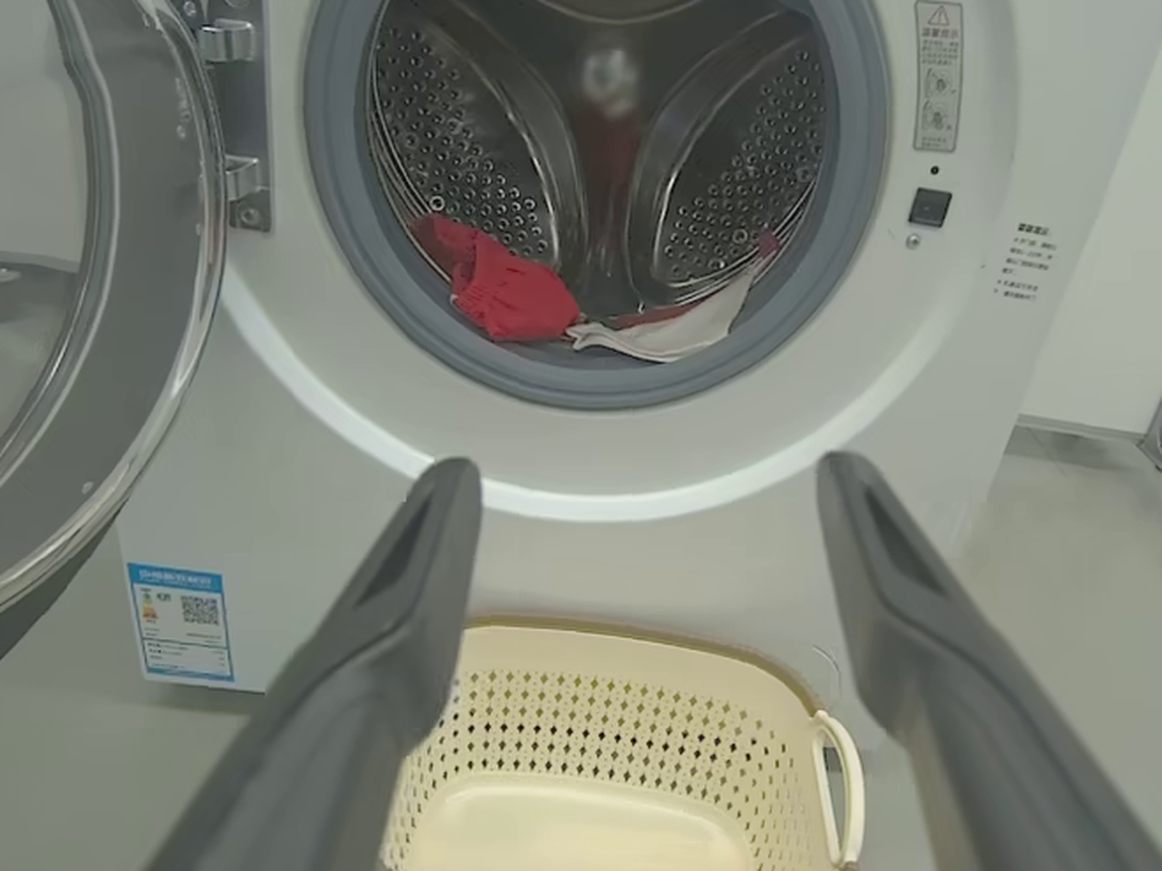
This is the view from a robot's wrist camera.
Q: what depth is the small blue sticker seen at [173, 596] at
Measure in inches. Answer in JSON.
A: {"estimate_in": 23}
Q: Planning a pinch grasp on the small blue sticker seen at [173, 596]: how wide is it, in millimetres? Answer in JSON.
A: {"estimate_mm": 66}
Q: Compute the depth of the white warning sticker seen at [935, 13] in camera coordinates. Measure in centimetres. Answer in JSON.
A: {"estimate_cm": 45}
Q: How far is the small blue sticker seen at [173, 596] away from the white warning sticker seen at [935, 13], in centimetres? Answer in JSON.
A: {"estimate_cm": 60}
